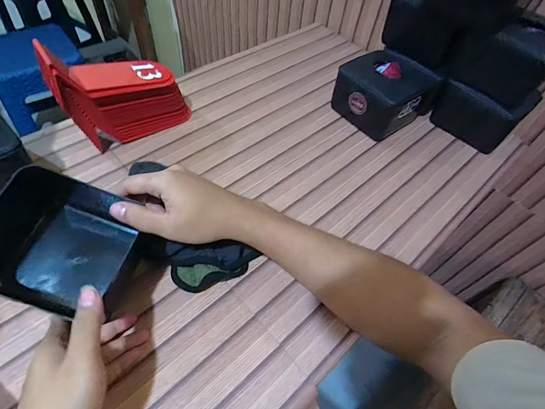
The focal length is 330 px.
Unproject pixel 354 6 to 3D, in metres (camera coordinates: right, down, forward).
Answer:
(0.183, -0.441, 0.730)

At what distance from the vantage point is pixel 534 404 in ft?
0.787

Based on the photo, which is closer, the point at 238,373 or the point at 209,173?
the point at 238,373

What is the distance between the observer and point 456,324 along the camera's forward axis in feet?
1.040

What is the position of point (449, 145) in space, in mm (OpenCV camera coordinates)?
(314, -104, 581)

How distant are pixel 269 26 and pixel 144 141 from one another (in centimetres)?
62.6

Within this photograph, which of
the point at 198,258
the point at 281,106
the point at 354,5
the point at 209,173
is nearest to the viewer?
the point at 198,258

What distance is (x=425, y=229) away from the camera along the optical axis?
1.505 feet

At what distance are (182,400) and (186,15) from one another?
1.322m

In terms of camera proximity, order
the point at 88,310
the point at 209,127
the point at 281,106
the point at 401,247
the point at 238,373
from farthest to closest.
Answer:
the point at 281,106, the point at 209,127, the point at 401,247, the point at 238,373, the point at 88,310

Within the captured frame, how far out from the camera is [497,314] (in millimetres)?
715

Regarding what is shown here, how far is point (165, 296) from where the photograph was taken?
0.378m

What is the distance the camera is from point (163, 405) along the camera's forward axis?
317mm

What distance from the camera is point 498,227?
29.35 inches

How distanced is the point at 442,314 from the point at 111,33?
2.155m

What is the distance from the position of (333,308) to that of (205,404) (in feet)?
0.526

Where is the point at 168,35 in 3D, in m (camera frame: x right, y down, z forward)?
(-0.443, -0.722, 1.399)

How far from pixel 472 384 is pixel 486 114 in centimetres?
43.0

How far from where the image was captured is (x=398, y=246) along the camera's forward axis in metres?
0.440

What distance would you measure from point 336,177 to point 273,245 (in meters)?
0.205

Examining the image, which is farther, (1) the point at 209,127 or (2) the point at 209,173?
(1) the point at 209,127

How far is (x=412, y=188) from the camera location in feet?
1.690
